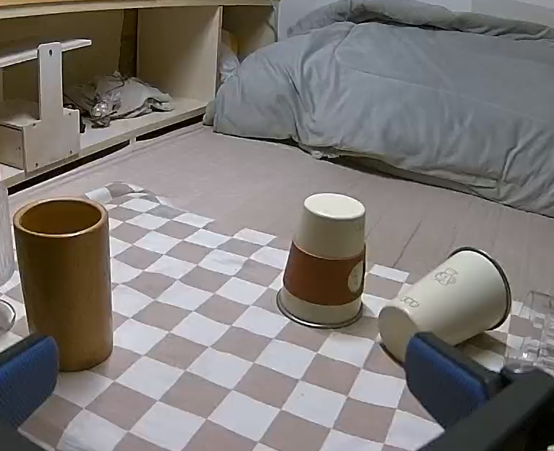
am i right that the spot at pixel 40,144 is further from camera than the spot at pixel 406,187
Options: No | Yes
No
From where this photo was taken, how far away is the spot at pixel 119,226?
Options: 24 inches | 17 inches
24 inches
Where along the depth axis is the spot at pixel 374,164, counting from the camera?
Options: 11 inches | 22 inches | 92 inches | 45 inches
45 inches
